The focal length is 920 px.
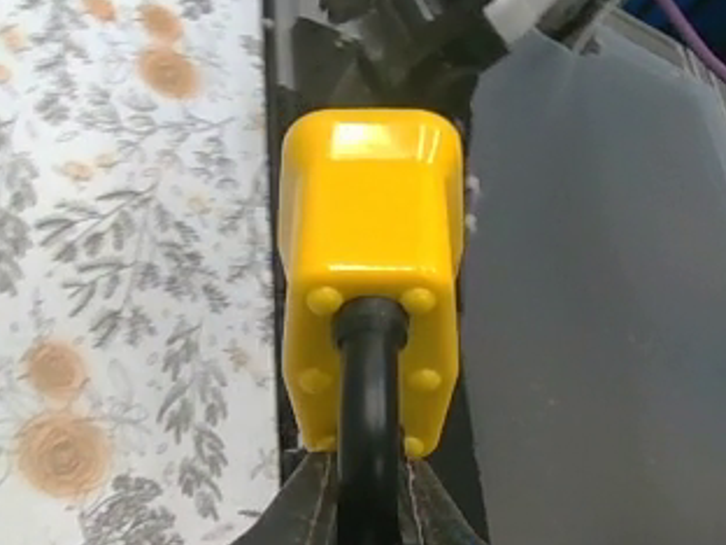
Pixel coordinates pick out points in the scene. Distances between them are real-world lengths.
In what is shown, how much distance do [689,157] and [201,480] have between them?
646 mm

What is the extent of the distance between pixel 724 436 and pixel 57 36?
1.785 feet

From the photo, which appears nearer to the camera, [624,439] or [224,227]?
[224,227]

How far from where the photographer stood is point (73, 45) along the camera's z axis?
53.9 cm

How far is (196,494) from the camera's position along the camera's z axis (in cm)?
42.6

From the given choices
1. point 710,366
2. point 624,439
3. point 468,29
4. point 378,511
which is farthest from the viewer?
point 710,366

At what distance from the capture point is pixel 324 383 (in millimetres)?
135

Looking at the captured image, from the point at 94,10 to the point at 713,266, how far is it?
556 millimetres

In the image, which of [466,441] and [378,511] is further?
[466,441]

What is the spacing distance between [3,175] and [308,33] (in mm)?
264

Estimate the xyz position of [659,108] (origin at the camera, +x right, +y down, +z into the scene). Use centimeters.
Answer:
(29.3, -16.0, 91.5)

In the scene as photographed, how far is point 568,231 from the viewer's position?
0.716 meters

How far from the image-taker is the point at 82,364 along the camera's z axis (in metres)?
0.432

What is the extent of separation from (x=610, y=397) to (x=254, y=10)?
0.364 m

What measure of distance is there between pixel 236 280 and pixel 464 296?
0.169 meters

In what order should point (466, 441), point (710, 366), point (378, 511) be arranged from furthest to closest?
point (710, 366) > point (466, 441) > point (378, 511)

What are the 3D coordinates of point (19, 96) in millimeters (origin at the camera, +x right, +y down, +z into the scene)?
(-182, -92, 498)

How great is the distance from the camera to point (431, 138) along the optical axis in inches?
5.36

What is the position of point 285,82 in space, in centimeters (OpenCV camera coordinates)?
(-5.1, -12.4, 62.2)

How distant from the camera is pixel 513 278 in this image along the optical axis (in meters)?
0.648

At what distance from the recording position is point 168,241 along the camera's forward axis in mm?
499

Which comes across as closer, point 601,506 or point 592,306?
point 601,506

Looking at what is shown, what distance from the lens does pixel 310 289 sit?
12.2 cm
